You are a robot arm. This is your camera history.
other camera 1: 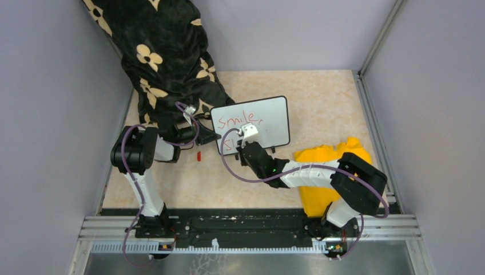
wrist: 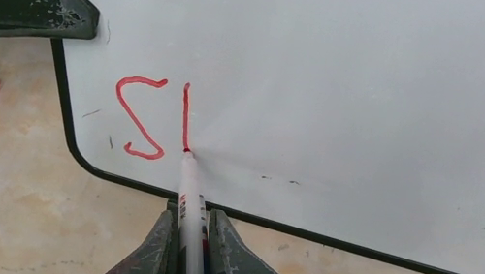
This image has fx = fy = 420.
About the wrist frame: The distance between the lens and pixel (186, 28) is 6.7 inches.
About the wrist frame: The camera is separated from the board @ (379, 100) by 6.5 inches.
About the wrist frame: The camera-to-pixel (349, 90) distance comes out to 6.5 inches.
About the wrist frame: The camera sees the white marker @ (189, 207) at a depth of 5.8 inches.
